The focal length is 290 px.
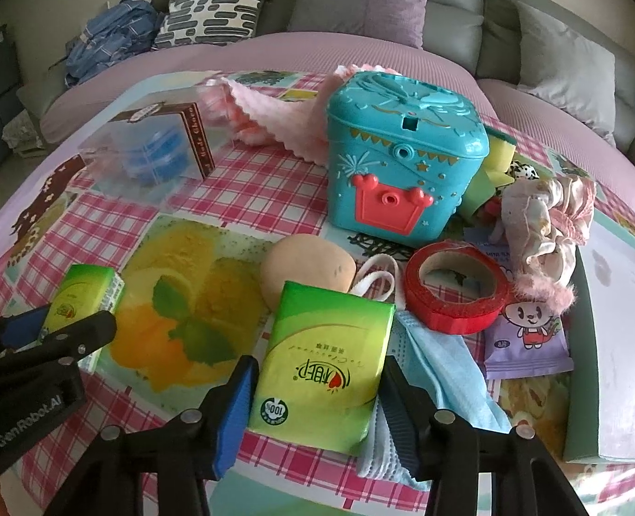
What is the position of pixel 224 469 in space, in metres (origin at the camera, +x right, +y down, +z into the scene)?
(-0.026, 0.057, 0.059)

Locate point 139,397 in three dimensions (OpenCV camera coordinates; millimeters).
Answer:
(-90, 68, 110)

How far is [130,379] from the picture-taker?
11.6cm

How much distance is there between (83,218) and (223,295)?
17.4 centimetres

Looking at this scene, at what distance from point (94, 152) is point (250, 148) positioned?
13.6 cm

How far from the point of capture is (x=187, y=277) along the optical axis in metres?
0.156

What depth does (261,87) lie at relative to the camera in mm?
331

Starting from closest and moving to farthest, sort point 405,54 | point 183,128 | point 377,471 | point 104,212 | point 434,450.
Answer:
point 434,450
point 377,471
point 183,128
point 104,212
point 405,54

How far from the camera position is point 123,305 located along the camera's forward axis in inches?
5.59

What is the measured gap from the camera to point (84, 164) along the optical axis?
24.1 cm

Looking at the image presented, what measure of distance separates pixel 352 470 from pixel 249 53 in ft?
2.305

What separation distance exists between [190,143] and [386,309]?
171mm

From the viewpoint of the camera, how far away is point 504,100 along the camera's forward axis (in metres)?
0.497

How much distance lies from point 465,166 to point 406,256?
0.233 ft

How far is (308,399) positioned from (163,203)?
0.180 m

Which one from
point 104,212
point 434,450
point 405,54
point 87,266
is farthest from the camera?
point 405,54

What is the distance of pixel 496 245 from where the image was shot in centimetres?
15.8

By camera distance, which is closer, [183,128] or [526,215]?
[526,215]

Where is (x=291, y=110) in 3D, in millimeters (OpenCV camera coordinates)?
(-24, -143, 249)

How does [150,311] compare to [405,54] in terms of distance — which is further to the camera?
[405,54]

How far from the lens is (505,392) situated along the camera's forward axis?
116 mm

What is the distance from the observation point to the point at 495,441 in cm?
5.9

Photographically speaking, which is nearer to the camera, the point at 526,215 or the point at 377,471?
the point at 377,471
